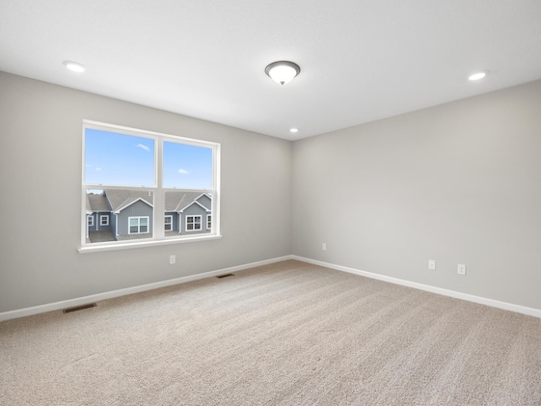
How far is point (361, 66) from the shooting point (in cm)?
254

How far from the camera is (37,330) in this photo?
2.50m

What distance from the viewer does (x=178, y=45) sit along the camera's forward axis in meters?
2.26

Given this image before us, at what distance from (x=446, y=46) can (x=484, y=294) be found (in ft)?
9.05

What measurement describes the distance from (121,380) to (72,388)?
28 centimetres

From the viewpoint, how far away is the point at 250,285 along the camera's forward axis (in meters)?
3.83

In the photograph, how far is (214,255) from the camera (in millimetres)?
4381

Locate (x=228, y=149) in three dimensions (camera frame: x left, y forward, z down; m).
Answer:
(0.72, 4.56, -0.90)

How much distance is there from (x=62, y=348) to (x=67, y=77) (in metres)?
2.61

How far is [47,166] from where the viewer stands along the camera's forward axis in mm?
2956

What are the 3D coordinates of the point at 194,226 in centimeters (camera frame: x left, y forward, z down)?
(121, 429, 37)

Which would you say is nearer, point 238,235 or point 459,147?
point 459,147

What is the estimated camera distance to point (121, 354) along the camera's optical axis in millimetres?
2128

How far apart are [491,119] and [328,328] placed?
3.01 m

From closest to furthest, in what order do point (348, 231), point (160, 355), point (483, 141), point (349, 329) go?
point (160, 355) < point (349, 329) < point (483, 141) < point (348, 231)

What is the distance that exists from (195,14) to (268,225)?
3.73 m

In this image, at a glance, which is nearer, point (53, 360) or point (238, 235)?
point (53, 360)

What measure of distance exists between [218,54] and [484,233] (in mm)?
3503

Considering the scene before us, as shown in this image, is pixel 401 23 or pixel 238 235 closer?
pixel 401 23

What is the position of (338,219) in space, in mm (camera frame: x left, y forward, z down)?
(-1205, 4707, 289)

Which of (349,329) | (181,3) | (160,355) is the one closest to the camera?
(181,3)

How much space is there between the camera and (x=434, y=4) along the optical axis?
1.75 meters

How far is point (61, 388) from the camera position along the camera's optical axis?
1736 millimetres
